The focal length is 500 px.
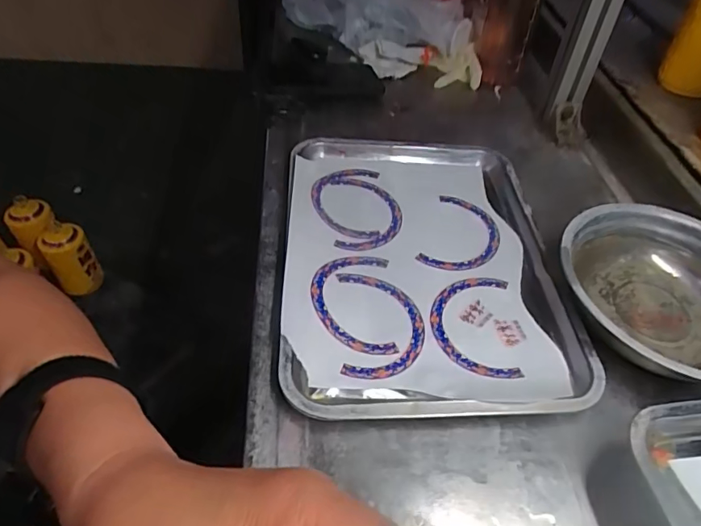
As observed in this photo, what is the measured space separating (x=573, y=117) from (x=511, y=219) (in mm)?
227

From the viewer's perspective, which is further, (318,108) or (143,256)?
(143,256)

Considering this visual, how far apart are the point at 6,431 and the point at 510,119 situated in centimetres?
65.7

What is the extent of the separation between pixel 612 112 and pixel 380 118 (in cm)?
31.2

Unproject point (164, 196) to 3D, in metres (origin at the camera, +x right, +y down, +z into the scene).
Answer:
(-0.798, -0.288, 2.215)

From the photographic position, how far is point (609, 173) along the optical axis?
659mm

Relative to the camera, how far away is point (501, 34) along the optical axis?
770 millimetres

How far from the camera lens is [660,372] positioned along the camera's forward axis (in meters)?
0.391

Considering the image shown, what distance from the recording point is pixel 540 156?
2.152 feet

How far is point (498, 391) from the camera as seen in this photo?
0.379m

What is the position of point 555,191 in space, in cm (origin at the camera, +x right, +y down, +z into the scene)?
(25.2, -8.8, 59.9)

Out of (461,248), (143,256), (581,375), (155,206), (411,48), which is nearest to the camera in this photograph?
(581,375)

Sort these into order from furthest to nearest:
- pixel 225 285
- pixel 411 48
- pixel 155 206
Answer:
pixel 155 206 > pixel 225 285 > pixel 411 48

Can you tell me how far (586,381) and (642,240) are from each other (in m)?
0.192

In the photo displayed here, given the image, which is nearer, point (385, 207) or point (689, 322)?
point (689, 322)

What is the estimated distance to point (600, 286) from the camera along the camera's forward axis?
465 millimetres

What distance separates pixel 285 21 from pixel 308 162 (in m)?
0.371

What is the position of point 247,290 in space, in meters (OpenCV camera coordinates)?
(-0.227, 0.062, 1.125)

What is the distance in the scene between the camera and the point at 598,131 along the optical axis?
67.4 cm

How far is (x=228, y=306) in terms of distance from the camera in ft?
3.512

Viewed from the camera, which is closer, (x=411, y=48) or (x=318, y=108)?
(x=318, y=108)

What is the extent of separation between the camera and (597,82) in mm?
657

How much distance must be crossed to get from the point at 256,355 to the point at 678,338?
0.367 metres
